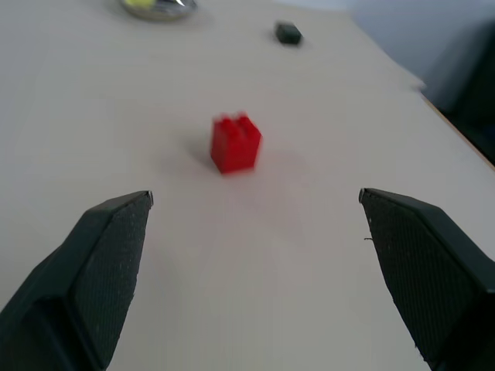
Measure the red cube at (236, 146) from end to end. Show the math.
Real size ≈ 4.3 cm
Endpoints: (236, 117), (236, 170)
Size in the image = 170 - 117 = 53 px
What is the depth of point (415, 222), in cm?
7.3
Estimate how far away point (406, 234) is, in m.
0.076
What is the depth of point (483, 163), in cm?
34.8
